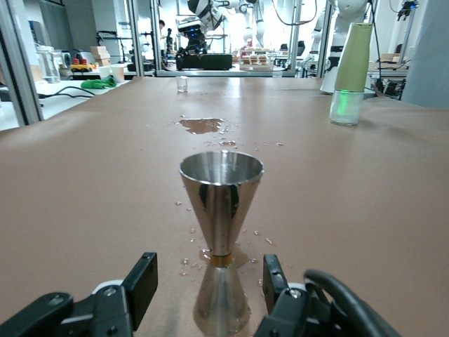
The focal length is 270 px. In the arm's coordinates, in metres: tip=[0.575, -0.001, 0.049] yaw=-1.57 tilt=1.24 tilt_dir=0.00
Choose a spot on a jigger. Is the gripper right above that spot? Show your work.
Jigger: at (217, 185)
Going straight down, the gripper lands at: (209, 274)
Error right in the picture: about 0.007 m
Error up in the picture: about -0.007 m (as if seen from straight overhead; perspective puts the point's pixel above the landing spot)
Picture right, in the arm's axes = (cos(yaw), sin(yaw)) = (cos(-1.57), sin(-1.57)) = (0.001, -1.000)
Picture up, in the arm's axes = (-sin(yaw), cos(yaw)) = (1.000, 0.001)
Move = error right * picture right + error up * picture up = 0.007 * (0.001, -1.000) + (-0.007) * (1.000, 0.001) = (-0.007, -0.007) m
Goal = tip + move = (0.575, -0.001) + (-0.007, -0.007) = (0.568, -0.008) m
Length of the move = sqrt((-0.007)^2 + (-0.007)^2) = 0.010 m
Lined up (within 0.02 m)? 0.010 < 0.02, so yes
